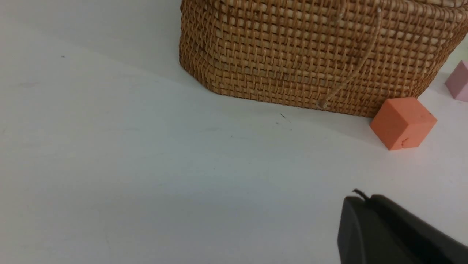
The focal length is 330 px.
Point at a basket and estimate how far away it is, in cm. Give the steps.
Pixel: (285, 55)
Edges: (178, 58), (447, 58)
Size in the image = 447 - 178 = 269 px
Real size ≈ 24.0 cm
Depth = focal length * real size / size in the image = 330 * 24.0 / 269 = 29.4 cm
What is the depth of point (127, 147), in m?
0.246
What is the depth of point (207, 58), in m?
0.289
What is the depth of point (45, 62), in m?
0.293
